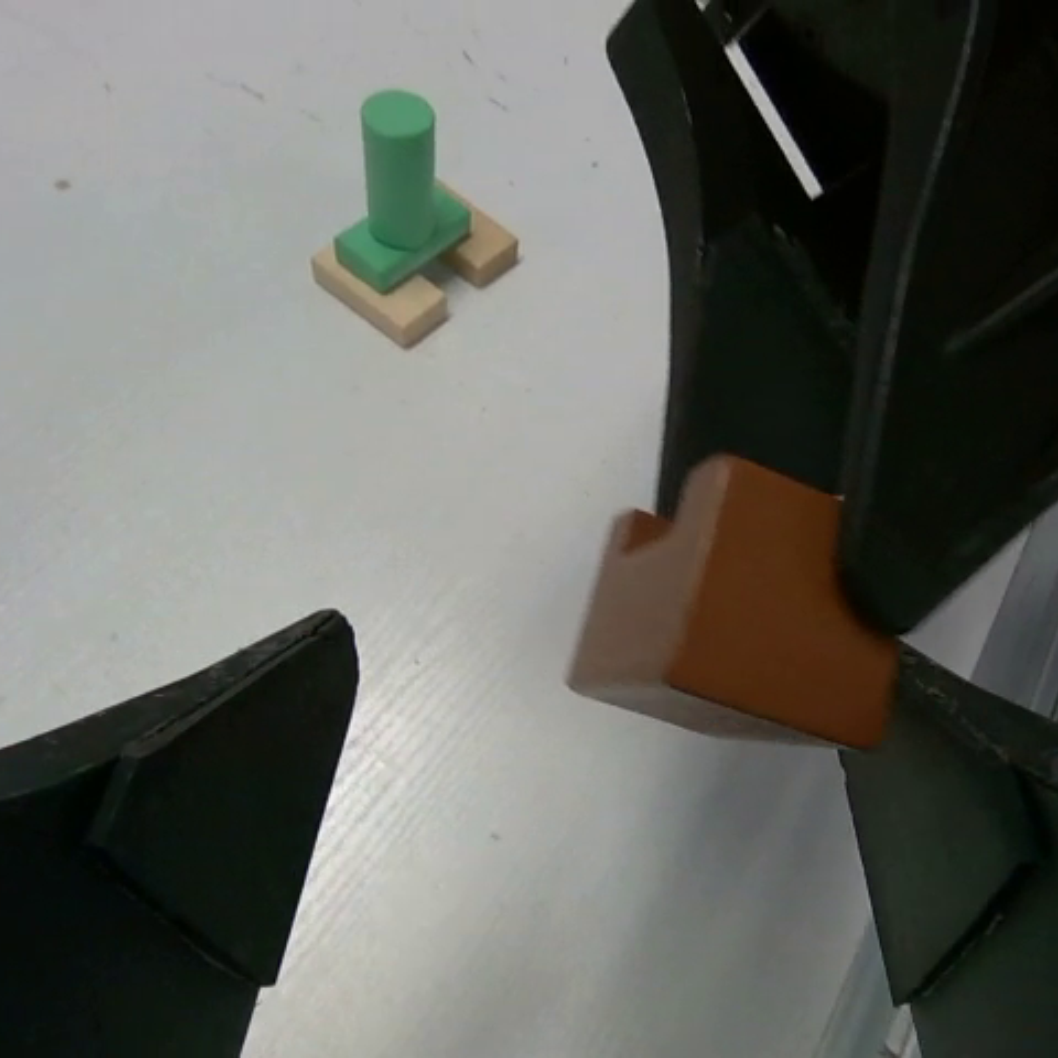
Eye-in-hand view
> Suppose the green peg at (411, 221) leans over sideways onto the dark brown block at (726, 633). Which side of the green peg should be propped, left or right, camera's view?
right
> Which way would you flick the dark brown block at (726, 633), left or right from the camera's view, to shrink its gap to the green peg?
left
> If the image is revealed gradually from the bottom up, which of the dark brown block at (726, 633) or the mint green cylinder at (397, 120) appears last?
the mint green cylinder
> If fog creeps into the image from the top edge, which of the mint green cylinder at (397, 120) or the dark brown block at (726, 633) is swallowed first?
the mint green cylinder
